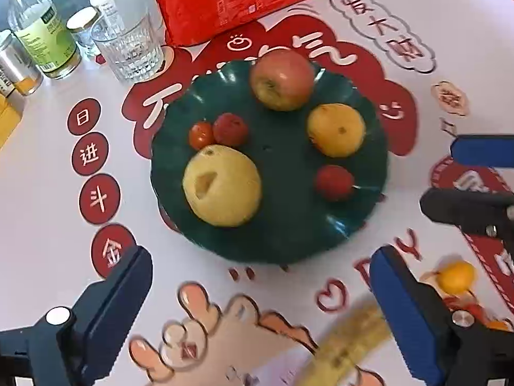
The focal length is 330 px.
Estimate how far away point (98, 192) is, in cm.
33.7
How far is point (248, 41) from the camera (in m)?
0.432
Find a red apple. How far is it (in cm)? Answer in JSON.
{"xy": [283, 79], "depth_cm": 31.7}
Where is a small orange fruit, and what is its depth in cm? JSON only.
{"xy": [457, 276], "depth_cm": 23.6}
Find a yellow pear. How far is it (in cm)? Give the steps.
Position in the image: (221, 185)
Edge pixels: (222, 146), (222, 227)
Apparent size = 227 - 146 = 81 px
True size ≈ 6.9 cm
Distance = focal length * true size / apparent size = 330 * 6.9 / 81 = 28.1 cm
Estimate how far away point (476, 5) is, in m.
0.458
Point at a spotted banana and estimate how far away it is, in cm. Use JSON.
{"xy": [338, 357], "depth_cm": 21.3}
